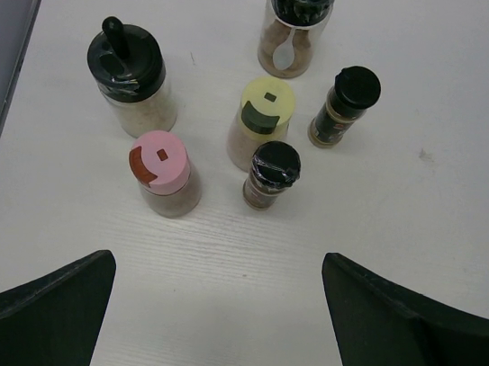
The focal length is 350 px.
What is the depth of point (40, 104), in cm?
39.6
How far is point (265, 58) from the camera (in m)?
0.39
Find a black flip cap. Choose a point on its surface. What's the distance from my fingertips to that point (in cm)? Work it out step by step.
Where the fingertips would meet: at (218, 258), depth ≈ 14.9 cm
Black flip cap: at (276, 164), depth ≈ 28.4 cm
Forward = object depth - fingertip depth = 28.4 - 14.9 = 13.5 cm
Right of the fingertips ≈ 4.1 cm
Down from the fingertips ≈ -6.1 cm
Distance = √(forward² + right² + down²) = √(13.5² + 4.1² + (-6.1)²) = 15.4 cm
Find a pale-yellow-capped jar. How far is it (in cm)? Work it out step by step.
Location: (267, 98)
Edges: (236, 116), (286, 133)
Apparent size = √((286 - 236)² + (133 - 116)²) = 53 px
True size ≈ 4.8 cm
Distance from the camera = focal length · true size / apparent size = 350 · 4.8 / 53 = 31.7 cm
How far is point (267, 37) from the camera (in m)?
0.37
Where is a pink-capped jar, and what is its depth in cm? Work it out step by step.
Location: (164, 170)
Edges: (140, 185), (189, 162)
Apparent size = √((189 - 140)² + (185 - 162)²) = 54 px
True size ≈ 4.4 cm
Distance from the camera = focal length · true size / apparent size = 350 · 4.4 / 54 = 28.5 cm
